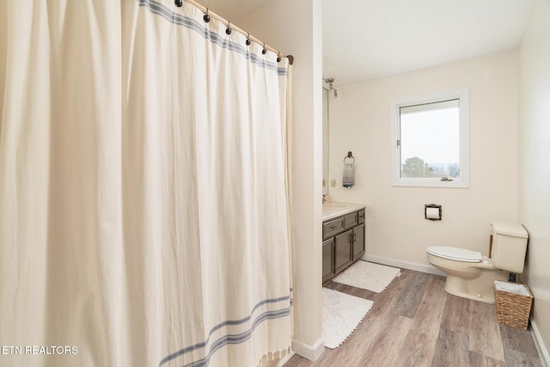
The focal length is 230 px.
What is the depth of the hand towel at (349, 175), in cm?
332.3
